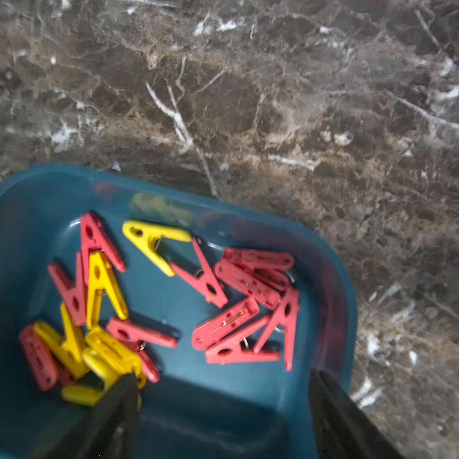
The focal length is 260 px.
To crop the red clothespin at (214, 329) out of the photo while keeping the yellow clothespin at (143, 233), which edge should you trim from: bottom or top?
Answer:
bottom
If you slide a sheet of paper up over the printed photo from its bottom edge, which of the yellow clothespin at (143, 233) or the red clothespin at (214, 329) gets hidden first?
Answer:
the red clothespin
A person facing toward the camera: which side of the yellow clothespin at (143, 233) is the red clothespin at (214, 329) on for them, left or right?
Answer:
left
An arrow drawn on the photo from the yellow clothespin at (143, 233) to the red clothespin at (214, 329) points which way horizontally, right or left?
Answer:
right
